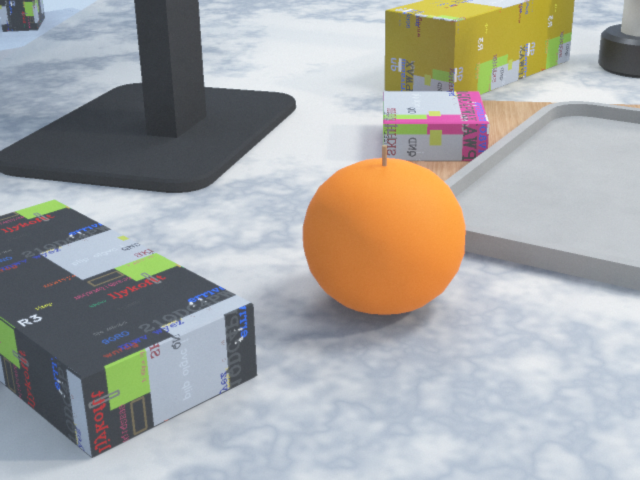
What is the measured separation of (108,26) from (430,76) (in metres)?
0.474

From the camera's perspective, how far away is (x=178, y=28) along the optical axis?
713 mm

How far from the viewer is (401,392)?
434 millimetres

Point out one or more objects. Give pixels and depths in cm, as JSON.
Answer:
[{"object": "monitor", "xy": [174, 116], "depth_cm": 72.5}]

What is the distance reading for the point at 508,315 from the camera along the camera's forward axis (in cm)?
49.6

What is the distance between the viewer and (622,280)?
518mm

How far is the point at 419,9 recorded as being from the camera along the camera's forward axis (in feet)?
2.746

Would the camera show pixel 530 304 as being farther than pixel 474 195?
No

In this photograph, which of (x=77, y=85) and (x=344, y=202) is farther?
(x=77, y=85)

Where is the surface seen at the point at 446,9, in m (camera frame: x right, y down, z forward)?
(0.108, -0.197, 0.835)

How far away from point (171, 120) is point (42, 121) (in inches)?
5.69

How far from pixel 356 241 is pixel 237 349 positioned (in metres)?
0.076

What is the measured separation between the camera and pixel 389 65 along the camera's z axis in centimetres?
85.5

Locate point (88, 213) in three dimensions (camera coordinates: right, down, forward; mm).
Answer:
(-149, -17, 627)

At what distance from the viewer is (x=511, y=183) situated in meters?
0.650

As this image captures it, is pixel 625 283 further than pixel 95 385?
Yes

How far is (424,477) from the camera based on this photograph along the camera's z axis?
38.0 cm

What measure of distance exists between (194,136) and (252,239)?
175mm
